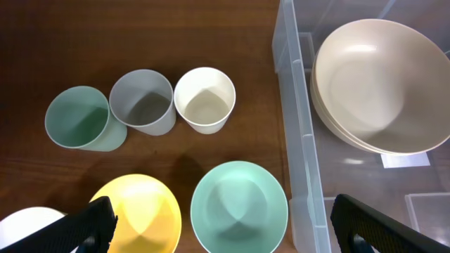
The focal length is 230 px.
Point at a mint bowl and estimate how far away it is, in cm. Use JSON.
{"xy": [239, 206], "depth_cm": 32.4}
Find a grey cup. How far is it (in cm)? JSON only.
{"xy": [143, 102], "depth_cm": 34.4}
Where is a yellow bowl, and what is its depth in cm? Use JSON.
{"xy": [137, 215], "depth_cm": 31.6}
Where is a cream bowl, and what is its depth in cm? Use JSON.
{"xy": [383, 83], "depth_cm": 37.3}
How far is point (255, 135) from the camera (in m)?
0.356
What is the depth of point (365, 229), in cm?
7.5
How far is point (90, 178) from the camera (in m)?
0.331
